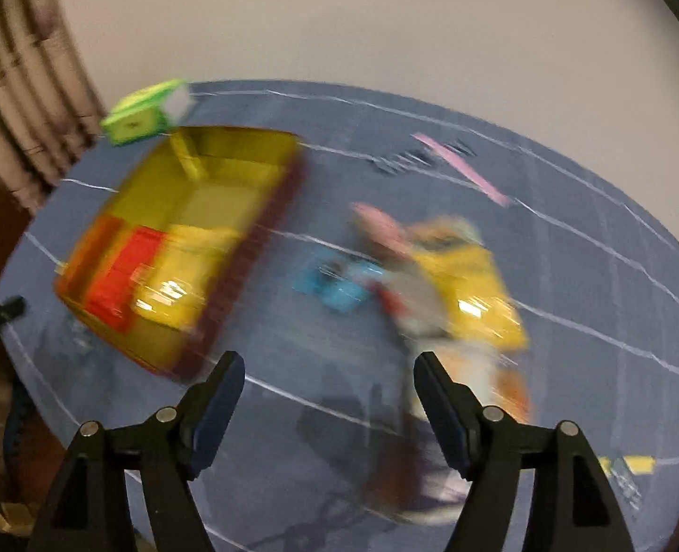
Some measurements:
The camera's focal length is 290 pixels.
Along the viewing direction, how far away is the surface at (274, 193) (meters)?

0.219 meters

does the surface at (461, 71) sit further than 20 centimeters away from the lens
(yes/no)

yes

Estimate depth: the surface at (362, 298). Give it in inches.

8.7 inches

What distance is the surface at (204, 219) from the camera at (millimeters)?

260 millimeters

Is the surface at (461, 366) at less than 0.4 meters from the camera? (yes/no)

yes

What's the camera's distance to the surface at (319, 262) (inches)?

9.3 inches

